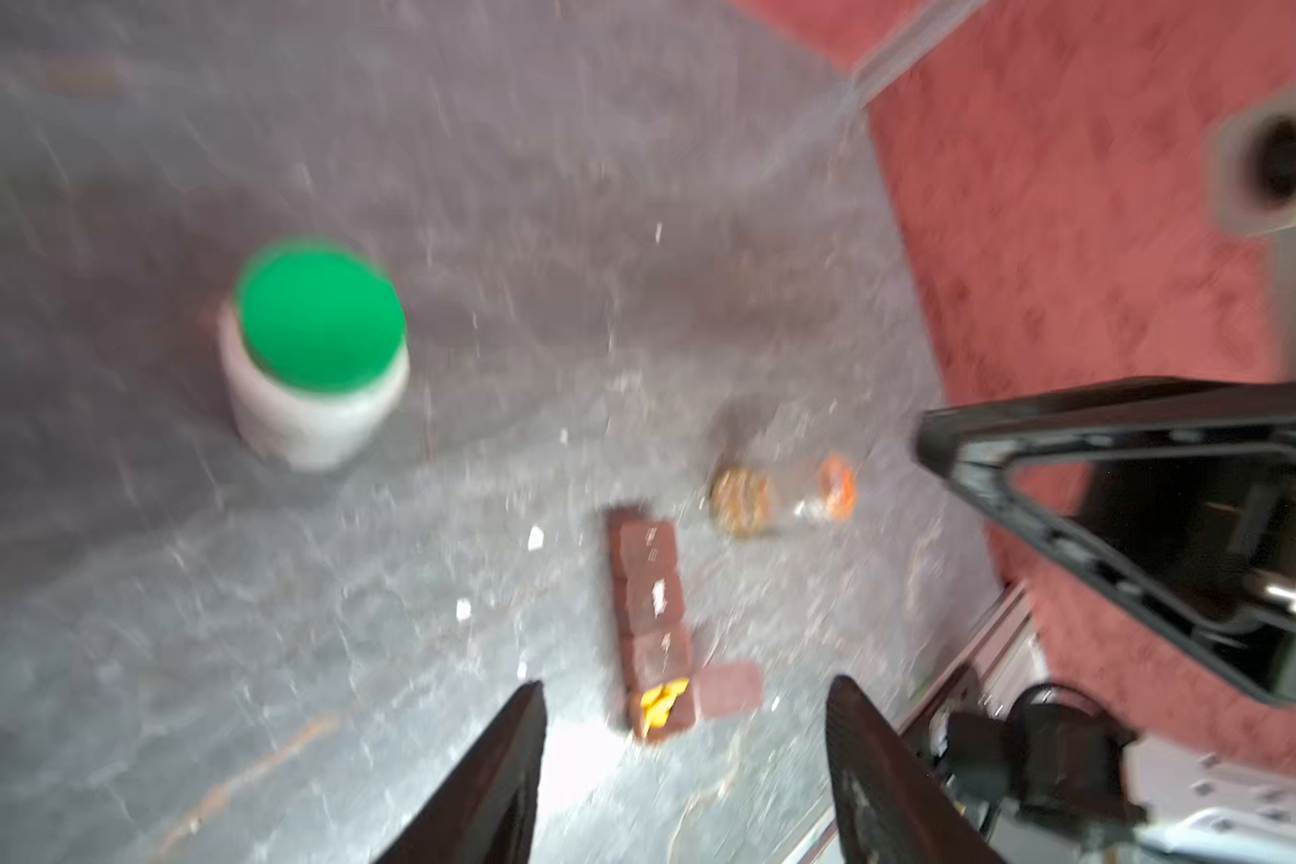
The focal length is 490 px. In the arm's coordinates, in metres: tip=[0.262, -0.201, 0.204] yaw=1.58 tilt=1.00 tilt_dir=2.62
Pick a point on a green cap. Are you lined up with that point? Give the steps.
Green cap: pixel (321, 351)
Where the gripper would land, going straight down: (437, 655)
Error right in the picture ≈ -0.069 m
Error up in the picture ≈ 0.083 m
Picture right, in the arm's axes = (cos(yaw), sin(yaw)) = (cos(1.58), sin(1.58)) = (-0.009, 1.000)
Picture up, in the arm's axes = (-sin(yaw), cos(yaw)) = (-1.000, -0.009)
Move = error right * picture right + error up * picture up = -0.069 * (-0.009, 1.000) + 0.083 * (-1.000, -0.009) = (-0.082, -0.070) m
Goal = tip + move = (0.262, -0.201) + (-0.082, -0.070) = (0.180, -0.271) m
Length of the move = sqrt((-0.082)^2 + (-0.070)^2) = 0.108 m
Lined up (within 0.02 m)? 0.108 >= 0.02, so no
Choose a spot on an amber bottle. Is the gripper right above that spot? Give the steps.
Amber bottle: pixel (779, 494)
Where the gripper would land, going straight down: (437, 655)
Error right in the picture ≈ 0.175 m
Error up in the picture ≈ 0.084 m
Picture right, in the arm's axes = (cos(yaw), sin(yaw)) = (cos(1.58), sin(1.58)) = (-0.009, 1.000)
Picture up, in the arm's axes = (-sin(yaw), cos(yaw)) = (-1.000, -0.009)
Move = error right * picture right + error up * picture up = 0.175 * (-0.009, 1.000) + 0.084 * (-1.000, -0.009) = (-0.086, 0.174) m
Goal = tip + move = (0.262, -0.201) + (-0.086, 0.174) = (0.176, -0.027) m
Length of the move = sqrt((-0.086)^2 + 0.174^2) = 0.194 m
Lined up (within 0.02 m)? 0.194 >= 0.02, so no
